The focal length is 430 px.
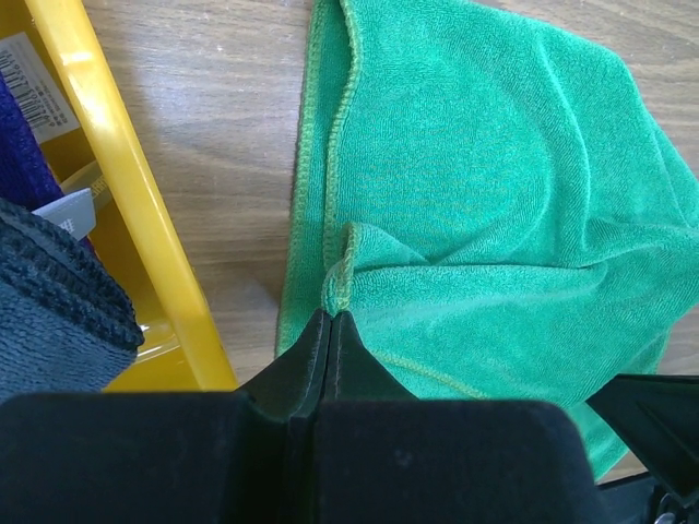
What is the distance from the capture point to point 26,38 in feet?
0.428

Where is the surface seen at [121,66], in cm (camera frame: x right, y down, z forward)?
(-8.9, -7.7, 16.3)

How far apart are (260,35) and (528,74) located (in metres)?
0.132

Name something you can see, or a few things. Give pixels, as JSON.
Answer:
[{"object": "green hem", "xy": [344, 262]}]

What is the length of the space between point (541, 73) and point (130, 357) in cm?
22.2

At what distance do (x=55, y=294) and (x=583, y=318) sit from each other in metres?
0.279

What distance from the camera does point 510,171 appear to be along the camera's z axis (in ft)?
0.745

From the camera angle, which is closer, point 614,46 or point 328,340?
point 328,340

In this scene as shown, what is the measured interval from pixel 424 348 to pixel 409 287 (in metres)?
0.047

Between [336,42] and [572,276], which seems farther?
[572,276]

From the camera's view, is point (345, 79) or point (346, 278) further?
point (345, 79)

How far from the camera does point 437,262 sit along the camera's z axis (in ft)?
0.739

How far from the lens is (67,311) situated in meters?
0.089

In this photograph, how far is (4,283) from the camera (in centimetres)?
7.5

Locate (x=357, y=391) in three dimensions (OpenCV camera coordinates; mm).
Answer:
(1, 23, 80)

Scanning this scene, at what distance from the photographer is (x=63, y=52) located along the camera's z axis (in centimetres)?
10.6

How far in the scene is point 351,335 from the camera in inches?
4.63

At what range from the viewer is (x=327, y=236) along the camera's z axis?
20.4cm
